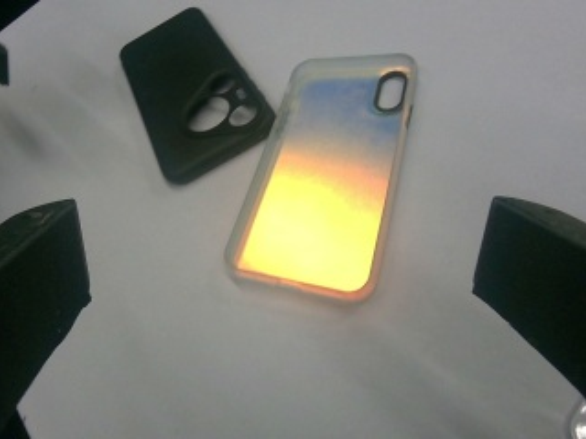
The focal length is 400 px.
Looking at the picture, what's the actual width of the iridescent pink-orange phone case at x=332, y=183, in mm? 76mm.
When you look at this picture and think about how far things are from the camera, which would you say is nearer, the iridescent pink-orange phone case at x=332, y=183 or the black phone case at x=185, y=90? The iridescent pink-orange phone case.
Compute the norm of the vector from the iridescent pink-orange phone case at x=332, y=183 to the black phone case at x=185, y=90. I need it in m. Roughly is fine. 0.13m.
